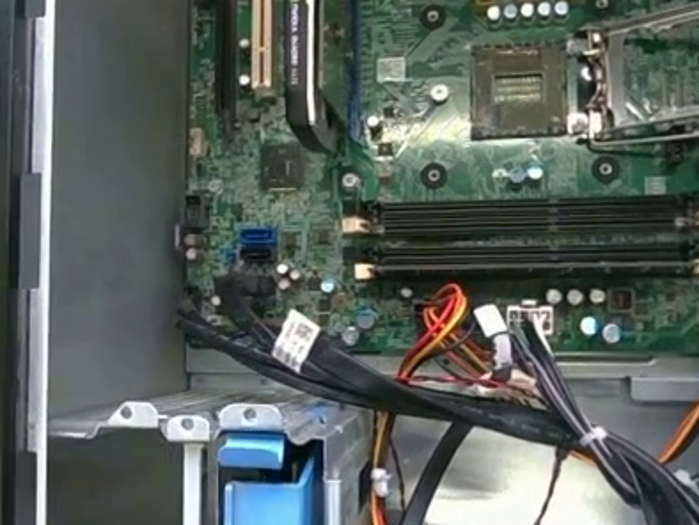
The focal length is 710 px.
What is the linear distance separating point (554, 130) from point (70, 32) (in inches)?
7.98

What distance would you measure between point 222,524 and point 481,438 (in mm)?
171

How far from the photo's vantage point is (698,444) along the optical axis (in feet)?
0.95

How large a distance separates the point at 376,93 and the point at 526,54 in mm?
69

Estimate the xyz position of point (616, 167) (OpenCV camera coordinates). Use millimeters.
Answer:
(117, -41, 314)

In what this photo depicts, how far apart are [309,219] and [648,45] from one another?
16.9 cm

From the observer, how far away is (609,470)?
245 millimetres

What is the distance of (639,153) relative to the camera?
0.31 meters

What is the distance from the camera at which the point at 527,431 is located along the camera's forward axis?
0.26 meters

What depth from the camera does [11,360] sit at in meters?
0.18

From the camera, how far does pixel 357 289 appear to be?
1.070 feet

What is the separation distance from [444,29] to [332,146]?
3.16 inches

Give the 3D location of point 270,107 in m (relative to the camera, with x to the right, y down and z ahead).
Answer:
(-0.038, -0.074, 0.342)

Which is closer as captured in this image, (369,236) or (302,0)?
(302,0)

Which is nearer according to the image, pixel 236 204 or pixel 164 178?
pixel 164 178

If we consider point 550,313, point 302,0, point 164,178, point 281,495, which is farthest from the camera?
point 164,178

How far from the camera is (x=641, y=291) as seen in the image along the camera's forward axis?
0.31 meters

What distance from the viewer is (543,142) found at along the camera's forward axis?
1.053ft

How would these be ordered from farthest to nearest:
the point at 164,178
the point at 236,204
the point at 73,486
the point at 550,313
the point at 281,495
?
the point at 236,204 > the point at 164,178 > the point at 550,313 > the point at 73,486 > the point at 281,495

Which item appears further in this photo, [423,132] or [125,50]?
[423,132]

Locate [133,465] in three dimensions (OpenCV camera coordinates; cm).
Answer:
(-9.0, 8.5, 28.8)

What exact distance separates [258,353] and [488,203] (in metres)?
0.12

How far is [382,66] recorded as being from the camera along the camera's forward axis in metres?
0.34
